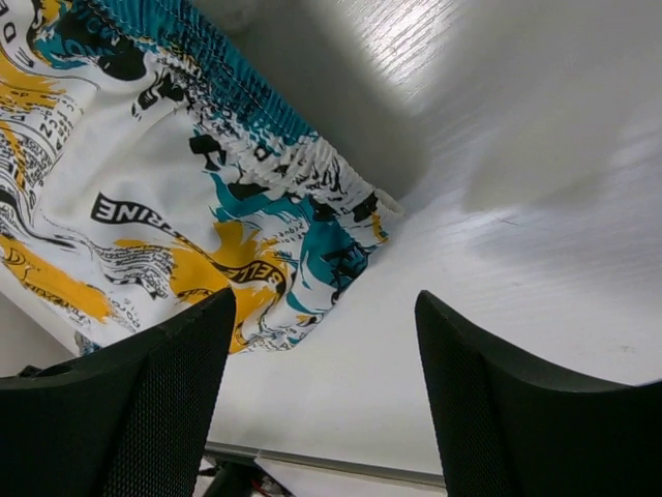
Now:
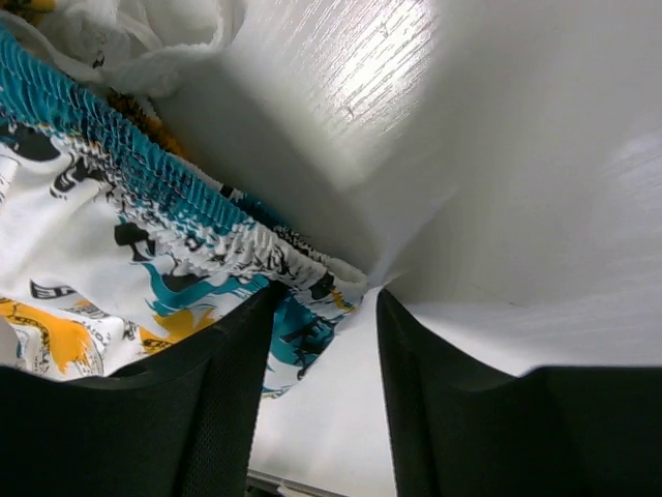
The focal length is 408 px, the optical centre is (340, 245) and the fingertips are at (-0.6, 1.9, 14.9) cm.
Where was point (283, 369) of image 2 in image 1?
[320, 288]
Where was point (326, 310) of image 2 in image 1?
[363, 235]
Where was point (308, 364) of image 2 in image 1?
[343, 288]
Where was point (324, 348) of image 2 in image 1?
[357, 274]
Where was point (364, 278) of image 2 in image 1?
[402, 209]
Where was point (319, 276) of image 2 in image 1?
[365, 195]
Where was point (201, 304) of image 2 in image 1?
[250, 222]
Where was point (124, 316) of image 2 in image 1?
[181, 227]
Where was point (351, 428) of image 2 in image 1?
[343, 376]
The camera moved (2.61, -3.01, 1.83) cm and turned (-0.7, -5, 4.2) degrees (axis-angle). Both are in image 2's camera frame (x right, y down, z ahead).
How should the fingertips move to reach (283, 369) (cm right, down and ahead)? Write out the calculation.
Match in image 1: (320, 288)
Lens distortion: small
With the camera's turn undone = (320, 288) rotated by (0.7, 5, -4.2) degrees = (359, 283)
Shift in y = 283 - 369 = -86 px
Pixels from centre = 283 - 245 = 38 px
Depth = (focal length · move down - pixels from centre · move ahead) / shift = (408 · (-3.01) - 38 · 1.83) / (-86) = (-1228.08 - 69.54) / (-86) = -1297.62 / (-86) = 15.1 cm
Right of the camera = (x - centre x) · depth / focal length = (283 - 340) · 15.1 / 408 = -2.1 cm
Down from the camera = (y - centre y) · depth / focal length = (369 - 245) · 15.1 / 408 = 4.6 cm
From the fingertips = (right, down, depth) - fingertips = (-2.1, 4.6, 15.1) - (-0.6, 1.9, 14.9) = (-1.5, 2.7, 0.2) cm
If I closed now, would that point be between the fingertips? no
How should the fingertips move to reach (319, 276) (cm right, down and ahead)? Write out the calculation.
Match in image 1: (365, 195)
Lens distortion: small
With the camera's turn undone = (365, 195) rotated by (0.7, 5, -4.2) degrees = (397, 186)
Shift in y = 186 - 276 = -90 px
Pixels from centre = 186 - 245 = -59 px
Depth = (focal length · move down - pixels from centre · move ahead) / shift = (408 · (-3.01) - (-59) · 1.83) / (-90) = (-1228.08 - (-107.97)) / (-90) = -1120.11 / (-90) = 12.4 cm
Right of the camera = (x - centre x) · depth / focal length = (319 - 340) · 12.4 / 408 = -0.6 cm
Down from the camera = (y - centre y) · depth / focal length = (276 - 245) · 12.4 / 408 = 0.9 cm
From the fingertips = (right, down, depth) - fingertips = (-0.6, 0.9, 12.4) - (-0.6, 1.9, 14.9) = (0.0, -1.0, -2.5) cm
If I closed now, would that point be between the fingertips? no
